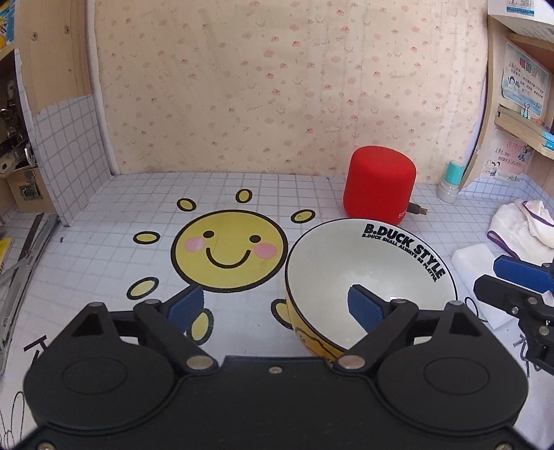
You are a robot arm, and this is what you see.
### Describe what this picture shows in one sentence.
A black gripper with blue finger pads is held over a white grid-patterned table with a smiling yellow face design, a round white item with "B.DUCK STYLE" lettering, a red rounded object and white cloth at the right.

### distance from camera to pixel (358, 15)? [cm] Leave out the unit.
21.9

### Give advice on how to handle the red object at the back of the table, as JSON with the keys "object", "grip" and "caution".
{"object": "red rounded object", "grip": "close the fingers gently around its sides", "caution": "avoid knocking the items next to it"}

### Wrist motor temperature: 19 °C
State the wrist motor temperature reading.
19 °C

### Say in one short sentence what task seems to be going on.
The gripper seems to be reaching to pick up or move something on the table.

